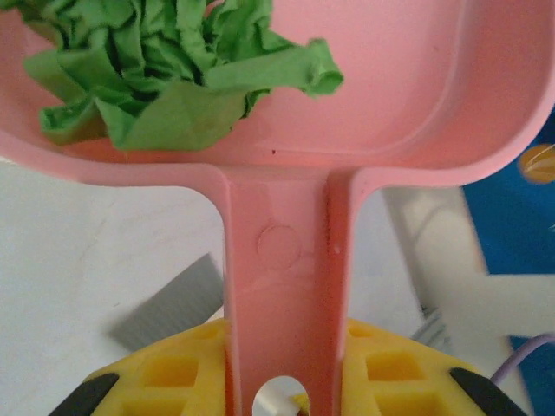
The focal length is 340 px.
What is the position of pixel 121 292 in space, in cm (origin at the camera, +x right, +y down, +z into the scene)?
(-18.2, 9.9, 39.4)

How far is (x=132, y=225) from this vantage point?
0.41 meters

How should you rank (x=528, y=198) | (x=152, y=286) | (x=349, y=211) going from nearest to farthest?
(x=349, y=211) → (x=152, y=286) → (x=528, y=198)

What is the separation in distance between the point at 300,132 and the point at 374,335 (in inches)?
2.32

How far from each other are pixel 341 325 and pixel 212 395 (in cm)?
2.8

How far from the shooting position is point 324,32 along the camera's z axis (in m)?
0.10

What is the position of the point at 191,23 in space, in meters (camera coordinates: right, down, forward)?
(-0.022, -0.048, 0.088)

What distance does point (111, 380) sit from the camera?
2.51 inches

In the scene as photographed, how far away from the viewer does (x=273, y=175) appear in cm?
6.9

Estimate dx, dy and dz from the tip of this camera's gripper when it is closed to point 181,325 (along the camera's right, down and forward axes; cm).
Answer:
(-12.3, 11.4, 33.4)

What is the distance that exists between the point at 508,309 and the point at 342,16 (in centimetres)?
74.1

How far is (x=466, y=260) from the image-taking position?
68.5cm

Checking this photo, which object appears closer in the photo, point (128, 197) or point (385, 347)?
point (385, 347)

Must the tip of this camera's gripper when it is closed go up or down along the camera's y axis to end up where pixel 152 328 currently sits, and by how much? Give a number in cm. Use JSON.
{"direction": "down", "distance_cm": 11.1}

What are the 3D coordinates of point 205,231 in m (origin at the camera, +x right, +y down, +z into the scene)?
(-0.100, 0.033, 0.466)

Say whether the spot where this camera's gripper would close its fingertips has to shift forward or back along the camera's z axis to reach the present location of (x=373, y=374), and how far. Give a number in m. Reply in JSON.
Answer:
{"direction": "back", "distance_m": 0.023}

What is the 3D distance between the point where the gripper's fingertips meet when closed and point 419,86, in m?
0.09

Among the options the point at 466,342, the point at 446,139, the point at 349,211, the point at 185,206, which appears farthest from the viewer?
the point at 466,342

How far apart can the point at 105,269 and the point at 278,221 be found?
0.38 meters

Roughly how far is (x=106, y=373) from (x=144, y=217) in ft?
1.25

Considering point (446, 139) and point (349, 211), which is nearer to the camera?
point (349, 211)

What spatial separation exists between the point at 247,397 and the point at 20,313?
1.224 ft

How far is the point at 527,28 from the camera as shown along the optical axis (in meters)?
0.09

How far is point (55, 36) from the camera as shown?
3.27 inches

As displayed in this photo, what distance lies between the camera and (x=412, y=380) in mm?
70

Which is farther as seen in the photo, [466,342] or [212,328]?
[466,342]

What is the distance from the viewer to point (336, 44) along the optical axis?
0.10 m
